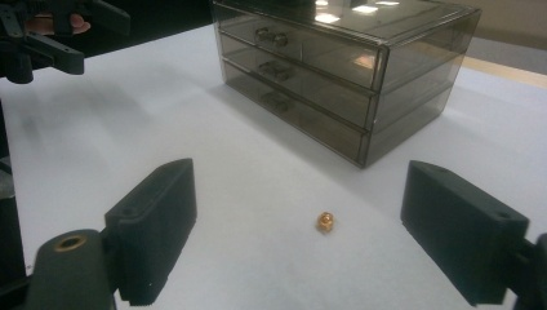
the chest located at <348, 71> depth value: 20.6 cm
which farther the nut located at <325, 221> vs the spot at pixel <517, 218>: the nut located at <325, 221>
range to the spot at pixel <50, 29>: 29.7 cm
